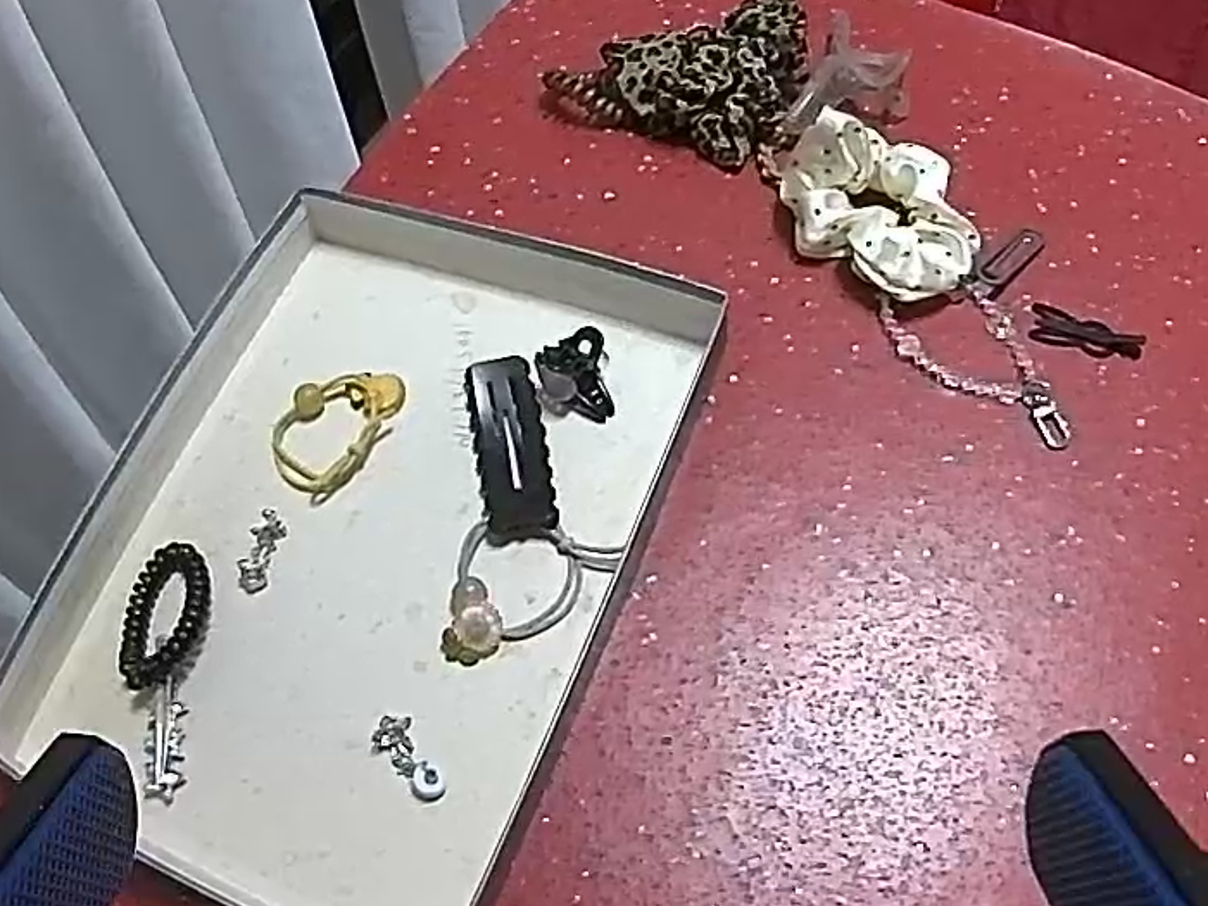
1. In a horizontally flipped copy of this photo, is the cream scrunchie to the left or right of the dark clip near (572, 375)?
left
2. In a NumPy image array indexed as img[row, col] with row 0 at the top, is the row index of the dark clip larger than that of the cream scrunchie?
yes
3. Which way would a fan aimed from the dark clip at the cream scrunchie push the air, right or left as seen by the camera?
right
